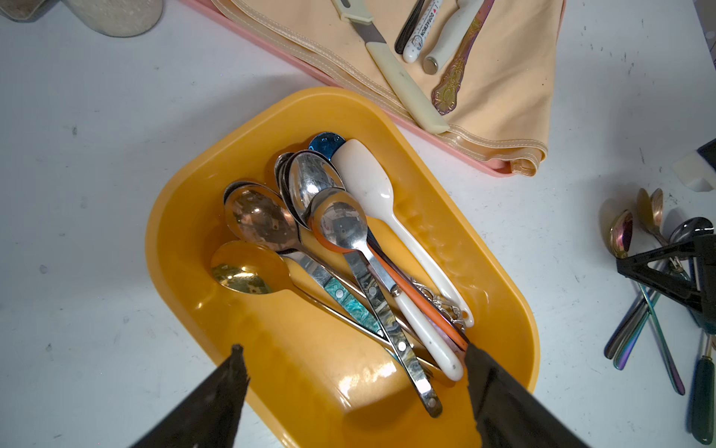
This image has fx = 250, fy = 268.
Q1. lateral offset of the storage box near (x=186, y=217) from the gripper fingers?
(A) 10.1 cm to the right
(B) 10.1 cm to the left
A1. B

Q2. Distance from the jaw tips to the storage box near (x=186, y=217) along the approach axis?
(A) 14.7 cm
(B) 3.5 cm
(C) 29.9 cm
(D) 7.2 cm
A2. D

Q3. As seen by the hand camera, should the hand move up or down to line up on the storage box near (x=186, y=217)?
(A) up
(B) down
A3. A

